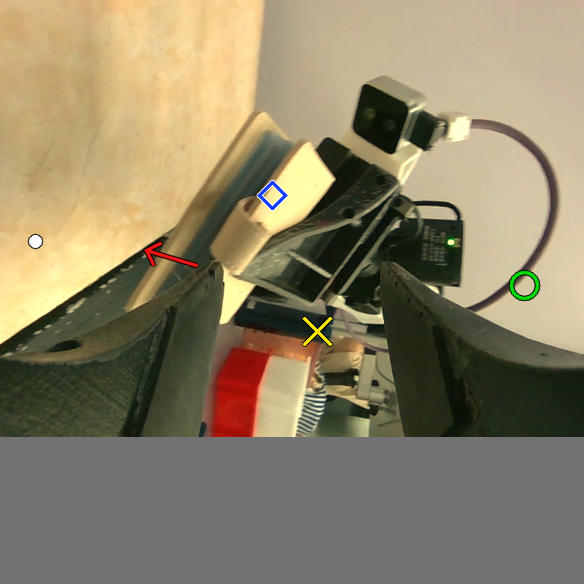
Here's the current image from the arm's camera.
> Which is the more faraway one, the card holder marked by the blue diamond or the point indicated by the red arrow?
the point indicated by the red arrow
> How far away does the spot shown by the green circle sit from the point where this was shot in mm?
742mm
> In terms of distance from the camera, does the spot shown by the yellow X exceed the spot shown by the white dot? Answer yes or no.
yes
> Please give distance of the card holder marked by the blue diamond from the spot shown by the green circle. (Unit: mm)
743mm
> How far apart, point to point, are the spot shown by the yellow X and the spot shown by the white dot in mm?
600mm
